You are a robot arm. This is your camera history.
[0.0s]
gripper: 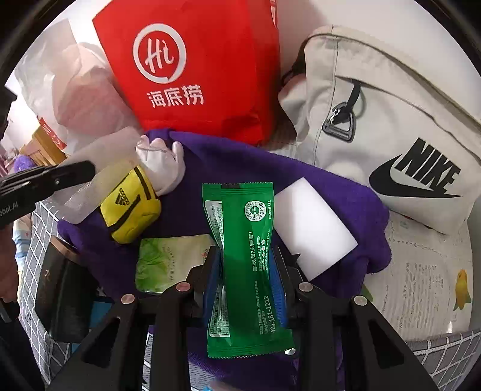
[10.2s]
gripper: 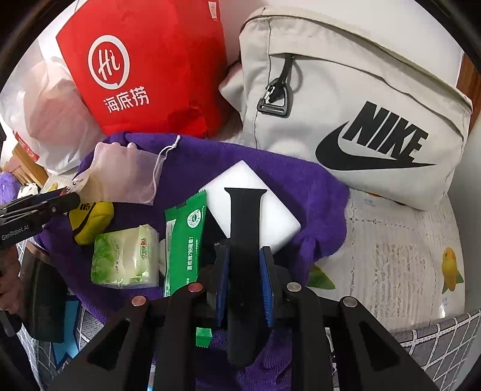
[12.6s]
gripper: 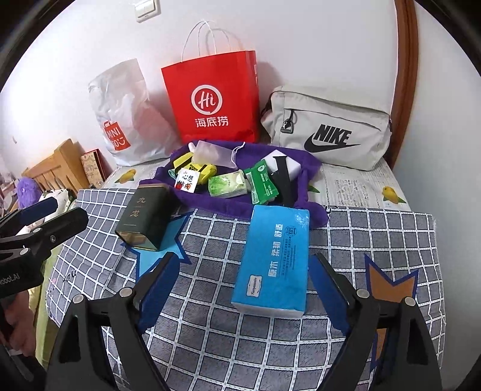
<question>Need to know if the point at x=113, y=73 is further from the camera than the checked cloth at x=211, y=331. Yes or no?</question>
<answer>Yes.</answer>
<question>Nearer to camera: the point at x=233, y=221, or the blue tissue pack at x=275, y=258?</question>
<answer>The blue tissue pack at x=275, y=258.</answer>
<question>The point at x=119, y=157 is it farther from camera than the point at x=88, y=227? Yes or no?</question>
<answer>Yes.</answer>
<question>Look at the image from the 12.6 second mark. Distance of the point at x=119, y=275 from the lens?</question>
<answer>27 centimeters.</answer>
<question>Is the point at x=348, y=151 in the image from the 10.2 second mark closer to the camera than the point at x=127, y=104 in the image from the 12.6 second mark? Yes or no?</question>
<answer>Yes.</answer>
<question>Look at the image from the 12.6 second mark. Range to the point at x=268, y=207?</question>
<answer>28 centimeters.</answer>
